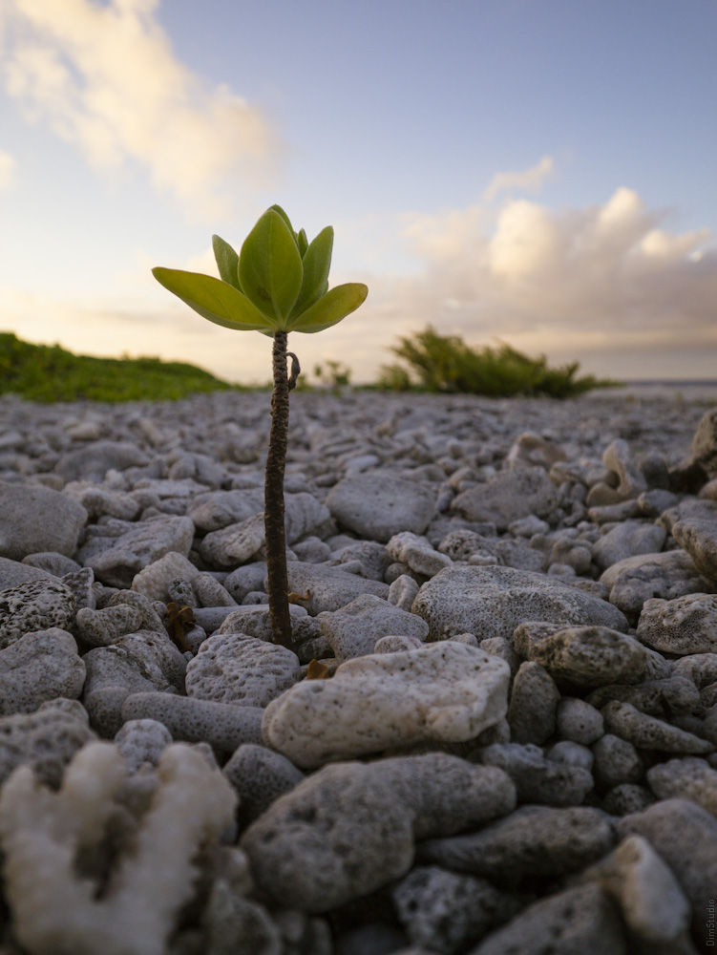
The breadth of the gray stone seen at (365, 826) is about four centimetres.
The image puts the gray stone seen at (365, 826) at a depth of twenty-six centimetres.
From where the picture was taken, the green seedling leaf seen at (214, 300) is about thirty-five centimetres away.
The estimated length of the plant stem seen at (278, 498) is fourteen centimetres.
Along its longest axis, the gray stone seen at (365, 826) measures nine centimetres.
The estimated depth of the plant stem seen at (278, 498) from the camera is thirty-seven centimetres.
